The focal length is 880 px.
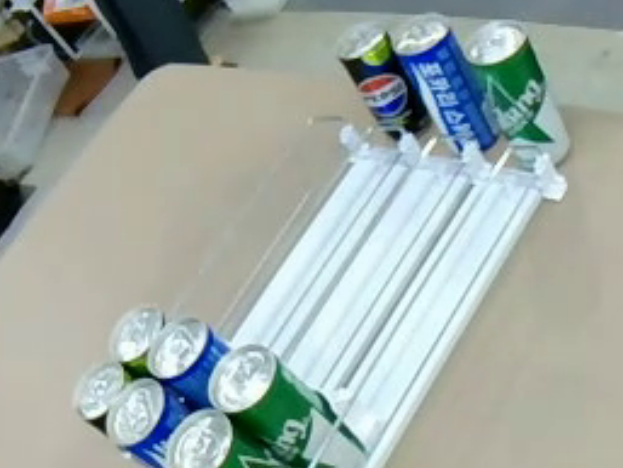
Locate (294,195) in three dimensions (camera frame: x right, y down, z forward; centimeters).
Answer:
(-1.8, -4.0, 90.6)

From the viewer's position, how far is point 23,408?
932 millimetres

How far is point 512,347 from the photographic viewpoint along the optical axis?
65.4cm

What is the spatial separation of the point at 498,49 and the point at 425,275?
7.77 inches

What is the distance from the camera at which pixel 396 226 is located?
79.2 cm

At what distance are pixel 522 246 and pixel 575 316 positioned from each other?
90 mm

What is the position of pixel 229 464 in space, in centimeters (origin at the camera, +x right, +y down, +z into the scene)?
(-5.5, 14.4, 54.6)

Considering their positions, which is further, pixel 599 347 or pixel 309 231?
pixel 309 231

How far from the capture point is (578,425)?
23.00 inches

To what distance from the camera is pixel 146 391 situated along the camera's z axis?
2.006 feet

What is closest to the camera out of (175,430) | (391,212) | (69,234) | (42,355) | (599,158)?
(175,430)

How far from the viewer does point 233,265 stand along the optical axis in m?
0.88

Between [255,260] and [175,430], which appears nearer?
[175,430]

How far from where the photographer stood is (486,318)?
2.239 feet

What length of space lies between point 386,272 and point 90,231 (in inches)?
18.21

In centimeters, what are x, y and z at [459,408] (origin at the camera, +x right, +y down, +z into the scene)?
(10.9, 13.0, 64.3)

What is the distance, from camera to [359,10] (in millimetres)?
2846

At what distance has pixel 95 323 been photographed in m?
0.95

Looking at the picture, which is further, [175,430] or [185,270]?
[185,270]

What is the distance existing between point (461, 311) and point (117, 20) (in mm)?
2236

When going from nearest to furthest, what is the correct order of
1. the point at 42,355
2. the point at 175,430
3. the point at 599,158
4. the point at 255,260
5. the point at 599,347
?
the point at 175,430
the point at 599,347
the point at 599,158
the point at 255,260
the point at 42,355

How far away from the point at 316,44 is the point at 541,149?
2.19m

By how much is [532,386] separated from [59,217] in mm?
730
